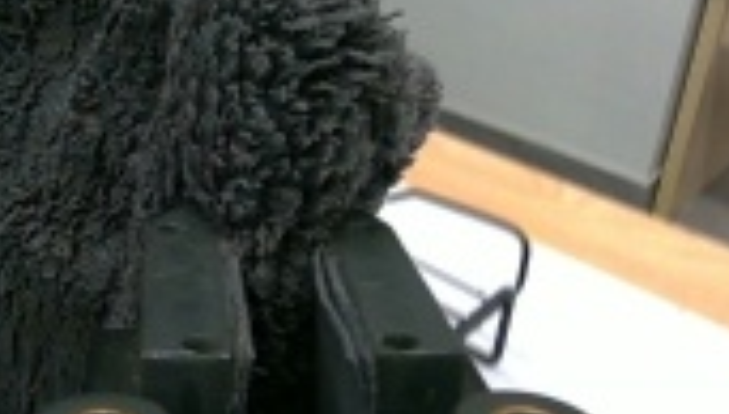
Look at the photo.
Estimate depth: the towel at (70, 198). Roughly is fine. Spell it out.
one hundred twenty-eight millimetres

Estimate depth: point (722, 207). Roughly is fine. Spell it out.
one thousand seven hundred six millimetres

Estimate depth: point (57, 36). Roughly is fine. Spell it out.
one hundred thirty-eight millimetres

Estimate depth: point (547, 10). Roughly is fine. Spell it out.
one thousand five hundred eighty-four millimetres

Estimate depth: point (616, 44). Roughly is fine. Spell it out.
one thousand five hundred thirty-nine millimetres

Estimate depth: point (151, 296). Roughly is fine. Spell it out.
eighty-six millimetres

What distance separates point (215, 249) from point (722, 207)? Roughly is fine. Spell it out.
one thousand seven hundred seventeen millimetres

